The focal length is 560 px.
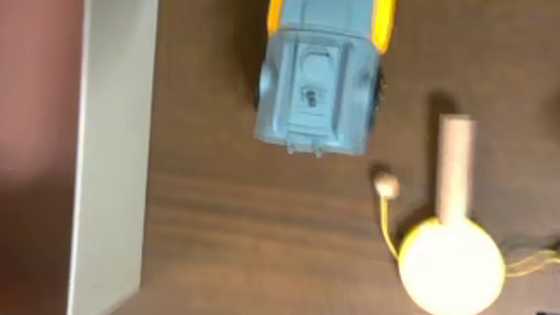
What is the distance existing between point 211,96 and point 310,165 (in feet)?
0.22

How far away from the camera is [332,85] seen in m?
0.24

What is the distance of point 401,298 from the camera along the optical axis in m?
0.31

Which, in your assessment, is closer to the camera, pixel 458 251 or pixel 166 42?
pixel 458 251

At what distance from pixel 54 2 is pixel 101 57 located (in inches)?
4.26

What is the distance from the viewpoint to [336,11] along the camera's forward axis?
0.796 ft

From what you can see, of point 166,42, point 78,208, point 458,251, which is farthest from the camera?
point 166,42

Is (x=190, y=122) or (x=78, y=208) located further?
(x=190, y=122)

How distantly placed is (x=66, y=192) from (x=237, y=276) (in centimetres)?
11.4

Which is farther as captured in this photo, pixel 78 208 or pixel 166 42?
pixel 166 42

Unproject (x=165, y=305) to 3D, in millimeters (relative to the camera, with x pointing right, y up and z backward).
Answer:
(-68, -87, -326)

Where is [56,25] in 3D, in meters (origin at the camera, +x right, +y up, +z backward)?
(-0.134, 0.079, -0.323)

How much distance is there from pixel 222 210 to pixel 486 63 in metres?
0.16

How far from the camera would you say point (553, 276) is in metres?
0.30

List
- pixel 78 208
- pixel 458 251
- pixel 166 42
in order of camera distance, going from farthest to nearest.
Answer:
pixel 166 42
pixel 458 251
pixel 78 208

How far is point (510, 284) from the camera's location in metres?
0.31

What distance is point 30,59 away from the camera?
0.33 meters

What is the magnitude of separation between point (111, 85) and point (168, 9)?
0.264 ft

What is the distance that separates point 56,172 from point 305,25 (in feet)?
0.59

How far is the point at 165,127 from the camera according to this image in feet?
1.05

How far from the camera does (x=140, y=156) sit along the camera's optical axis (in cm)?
30.8

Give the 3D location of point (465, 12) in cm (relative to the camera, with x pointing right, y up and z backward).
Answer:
(9.6, 7.6, -30.1)

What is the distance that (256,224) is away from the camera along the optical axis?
1.044ft
